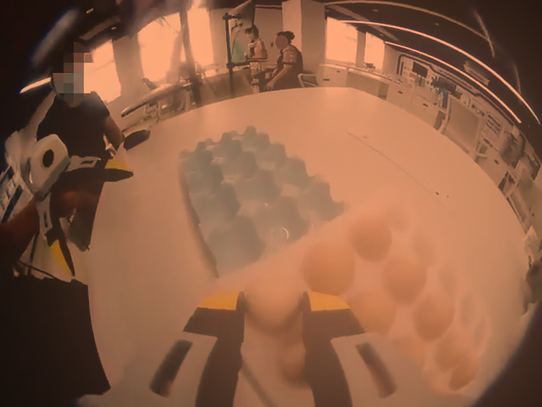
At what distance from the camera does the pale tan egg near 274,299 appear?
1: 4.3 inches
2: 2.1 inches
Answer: 1: 4.3 inches
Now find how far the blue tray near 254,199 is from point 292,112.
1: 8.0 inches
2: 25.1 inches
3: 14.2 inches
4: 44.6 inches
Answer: 3: 14.2 inches
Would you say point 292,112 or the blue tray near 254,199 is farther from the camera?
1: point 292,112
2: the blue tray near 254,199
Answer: 1: point 292,112
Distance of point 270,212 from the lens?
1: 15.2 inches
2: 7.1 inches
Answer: 2: 7.1 inches
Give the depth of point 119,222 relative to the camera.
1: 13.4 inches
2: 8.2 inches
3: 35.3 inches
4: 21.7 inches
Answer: 2: 8.2 inches
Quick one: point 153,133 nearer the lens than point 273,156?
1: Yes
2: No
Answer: 2: No
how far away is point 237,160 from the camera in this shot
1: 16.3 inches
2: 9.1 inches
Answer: 2: 9.1 inches
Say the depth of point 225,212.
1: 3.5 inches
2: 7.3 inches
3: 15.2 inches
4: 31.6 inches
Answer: 2: 7.3 inches
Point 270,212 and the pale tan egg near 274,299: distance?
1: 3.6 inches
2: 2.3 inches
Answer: 1: 3.6 inches
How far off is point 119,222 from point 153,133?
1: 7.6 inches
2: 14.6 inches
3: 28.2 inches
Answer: 2: 14.6 inches
